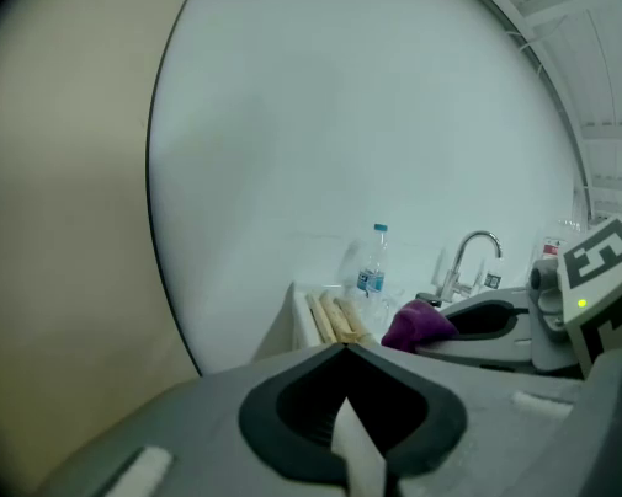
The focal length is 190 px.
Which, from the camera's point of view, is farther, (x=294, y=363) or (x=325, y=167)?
(x=325, y=167)

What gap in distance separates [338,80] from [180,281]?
62.5 cm

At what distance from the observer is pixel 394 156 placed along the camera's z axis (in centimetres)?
44.7

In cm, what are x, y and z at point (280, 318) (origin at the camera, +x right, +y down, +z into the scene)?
(-8.3, 18.1, 47.3)

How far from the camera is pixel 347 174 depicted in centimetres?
43.7

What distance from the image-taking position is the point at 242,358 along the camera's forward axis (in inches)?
18.62

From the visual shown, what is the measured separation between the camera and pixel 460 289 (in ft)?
1.550

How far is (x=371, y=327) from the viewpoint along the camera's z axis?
1.058 ft

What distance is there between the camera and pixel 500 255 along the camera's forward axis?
1.328 ft

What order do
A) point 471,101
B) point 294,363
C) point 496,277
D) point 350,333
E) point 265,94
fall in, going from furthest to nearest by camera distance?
point 496,277
point 471,101
point 265,94
point 350,333
point 294,363

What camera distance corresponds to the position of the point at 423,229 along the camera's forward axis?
1.668 ft

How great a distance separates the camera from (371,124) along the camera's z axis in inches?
16.47

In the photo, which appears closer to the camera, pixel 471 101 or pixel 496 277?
pixel 471 101

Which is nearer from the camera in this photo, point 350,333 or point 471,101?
point 350,333

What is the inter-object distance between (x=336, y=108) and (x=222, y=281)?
0.501 meters

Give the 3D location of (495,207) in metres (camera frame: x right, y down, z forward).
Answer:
(0.802, -0.190, 0.567)

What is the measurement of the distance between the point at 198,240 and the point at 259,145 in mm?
249

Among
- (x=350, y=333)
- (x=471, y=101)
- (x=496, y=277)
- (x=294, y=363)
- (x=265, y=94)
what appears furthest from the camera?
(x=496, y=277)

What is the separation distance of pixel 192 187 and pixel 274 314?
0.355 m

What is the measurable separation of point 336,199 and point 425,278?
0.405 metres

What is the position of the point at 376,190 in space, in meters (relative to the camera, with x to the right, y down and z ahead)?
(0.169, -0.157, 0.458)

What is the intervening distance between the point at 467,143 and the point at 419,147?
25.9 cm

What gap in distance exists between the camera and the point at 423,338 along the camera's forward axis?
12.9 cm
